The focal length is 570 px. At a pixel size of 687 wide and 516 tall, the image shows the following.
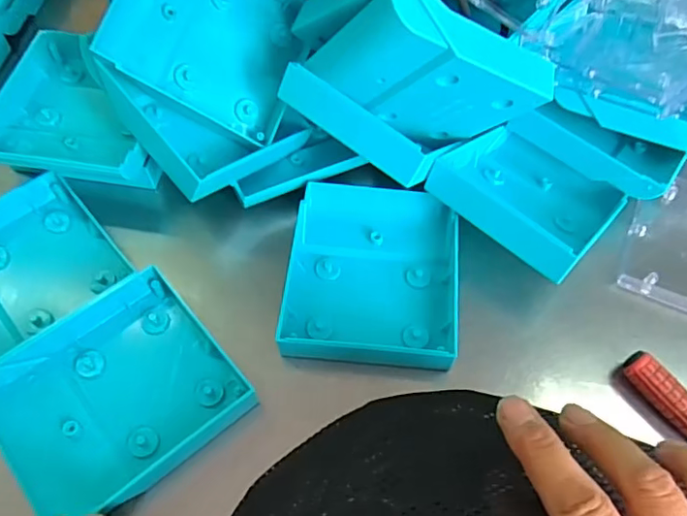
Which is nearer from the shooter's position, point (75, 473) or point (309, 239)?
point (75, 473)

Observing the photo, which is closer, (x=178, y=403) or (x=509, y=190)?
(x=178, y=403)

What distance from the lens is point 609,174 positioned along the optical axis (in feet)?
1.25

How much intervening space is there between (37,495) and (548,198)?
0.35 meters

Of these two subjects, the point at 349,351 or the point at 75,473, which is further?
the point at 349,351

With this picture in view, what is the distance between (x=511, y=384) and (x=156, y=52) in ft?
0.97

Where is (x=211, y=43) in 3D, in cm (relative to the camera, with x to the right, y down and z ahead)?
(-8.5, -13.9, 38.4)

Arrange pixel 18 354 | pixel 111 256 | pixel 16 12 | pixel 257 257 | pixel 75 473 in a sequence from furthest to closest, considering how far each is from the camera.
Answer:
pixel 16 12
pixel 257 257
pixel 111 256
pixel 18 354
pixel 75 473

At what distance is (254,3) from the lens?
39.0 centimetres

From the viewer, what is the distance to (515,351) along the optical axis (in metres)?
0.35

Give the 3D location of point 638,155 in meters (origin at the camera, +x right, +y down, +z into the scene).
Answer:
(0.212, -0.073, 0.403)

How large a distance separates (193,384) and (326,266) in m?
0.11

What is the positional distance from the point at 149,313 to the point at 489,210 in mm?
213

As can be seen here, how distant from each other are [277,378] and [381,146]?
0.15 metres

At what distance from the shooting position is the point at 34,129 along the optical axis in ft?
1.32

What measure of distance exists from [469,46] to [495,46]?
21mm

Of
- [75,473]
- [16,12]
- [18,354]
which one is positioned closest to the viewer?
[75,473]

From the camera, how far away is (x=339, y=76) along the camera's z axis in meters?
0.34

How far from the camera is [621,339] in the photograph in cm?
34.6

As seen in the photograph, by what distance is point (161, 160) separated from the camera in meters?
0.36

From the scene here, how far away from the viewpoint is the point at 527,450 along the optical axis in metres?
0.21

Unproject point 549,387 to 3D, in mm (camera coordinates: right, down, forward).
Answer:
(124, 77, 333)

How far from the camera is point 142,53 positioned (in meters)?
0.36
